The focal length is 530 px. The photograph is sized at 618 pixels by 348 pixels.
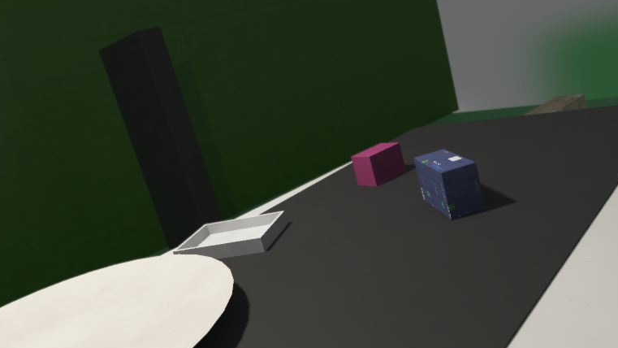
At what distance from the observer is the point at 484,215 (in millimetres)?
424

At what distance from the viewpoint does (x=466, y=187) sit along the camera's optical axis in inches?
16.90

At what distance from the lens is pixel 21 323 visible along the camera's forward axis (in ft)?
1.464

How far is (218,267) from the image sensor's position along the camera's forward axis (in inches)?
16.50

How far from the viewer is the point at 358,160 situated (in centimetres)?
59.2

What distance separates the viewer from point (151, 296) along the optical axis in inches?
17.12

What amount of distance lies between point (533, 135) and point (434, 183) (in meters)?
0.228

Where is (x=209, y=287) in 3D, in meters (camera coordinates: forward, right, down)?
(0.396, -0.074, 0.084)

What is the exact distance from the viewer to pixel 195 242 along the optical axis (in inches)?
21.37

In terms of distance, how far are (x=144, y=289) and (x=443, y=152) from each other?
11.25 inches

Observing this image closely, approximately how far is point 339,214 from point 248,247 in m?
0.099

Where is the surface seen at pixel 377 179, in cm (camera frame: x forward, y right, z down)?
(58.4, 7.5, 0.6)

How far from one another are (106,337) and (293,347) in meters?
0.157

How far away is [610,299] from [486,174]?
25.5cm

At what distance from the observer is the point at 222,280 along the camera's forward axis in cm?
39.3

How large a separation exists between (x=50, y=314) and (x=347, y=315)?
0.271 metres

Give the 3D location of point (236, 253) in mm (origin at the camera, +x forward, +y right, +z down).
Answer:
(490, -66, 72)

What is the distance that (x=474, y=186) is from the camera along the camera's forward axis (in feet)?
1.410
